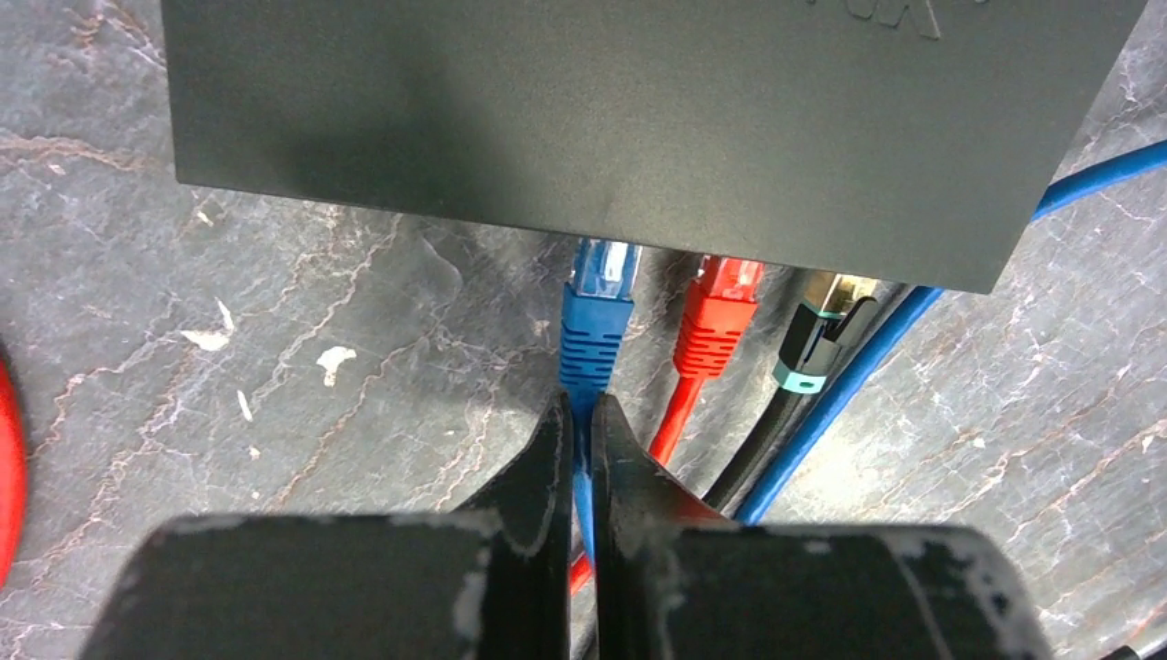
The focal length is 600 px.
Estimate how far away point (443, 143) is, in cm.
9.4
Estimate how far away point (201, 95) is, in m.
0.085
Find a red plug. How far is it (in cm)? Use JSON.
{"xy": [719, 316], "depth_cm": 13.2}
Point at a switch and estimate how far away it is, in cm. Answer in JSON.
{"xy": [618, 123], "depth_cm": 9.7}
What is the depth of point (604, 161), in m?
0.100
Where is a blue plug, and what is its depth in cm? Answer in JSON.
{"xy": [600, 310], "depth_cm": 12.4}
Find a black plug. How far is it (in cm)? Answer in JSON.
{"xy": [819, 337], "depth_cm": 14.5}
